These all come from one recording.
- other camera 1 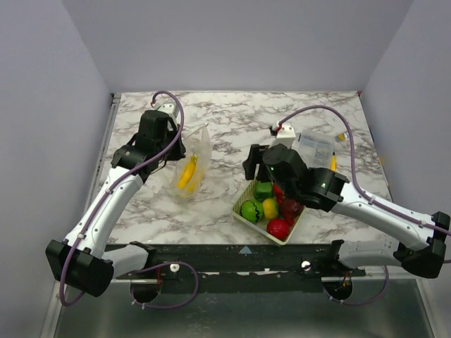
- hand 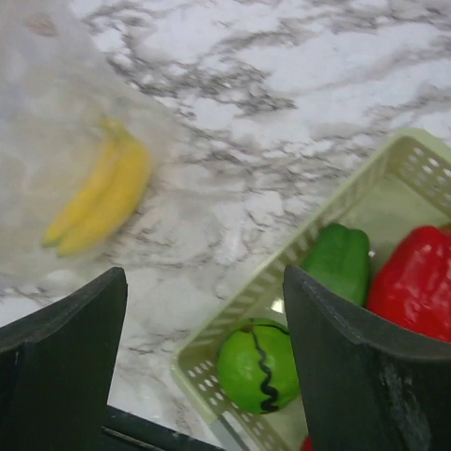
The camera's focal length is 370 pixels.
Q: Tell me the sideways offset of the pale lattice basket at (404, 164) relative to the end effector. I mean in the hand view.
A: Maybe 0.179m to the right.
